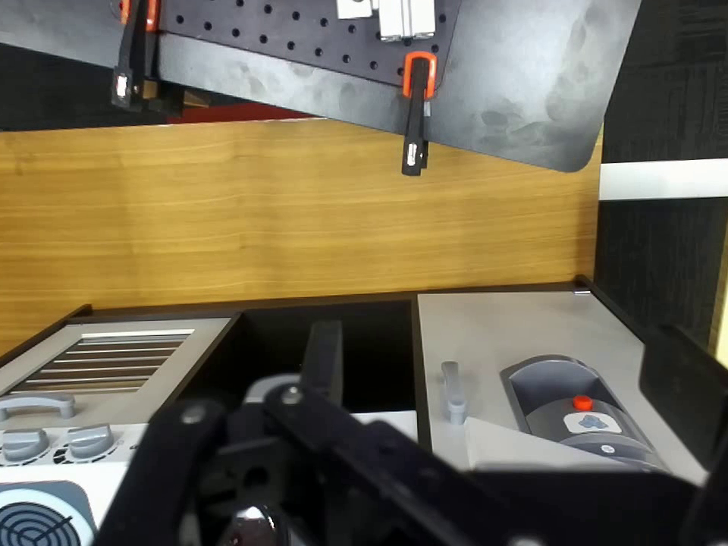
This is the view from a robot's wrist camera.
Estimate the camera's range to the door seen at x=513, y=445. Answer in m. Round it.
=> 0.37 m
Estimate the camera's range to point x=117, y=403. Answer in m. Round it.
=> 0.68 m
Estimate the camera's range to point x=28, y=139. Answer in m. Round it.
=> 0.96 m
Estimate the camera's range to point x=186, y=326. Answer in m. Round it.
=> 0.93 m
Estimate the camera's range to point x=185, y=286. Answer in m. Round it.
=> 1.02 m
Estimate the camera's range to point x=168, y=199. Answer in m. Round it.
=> 0.98 m
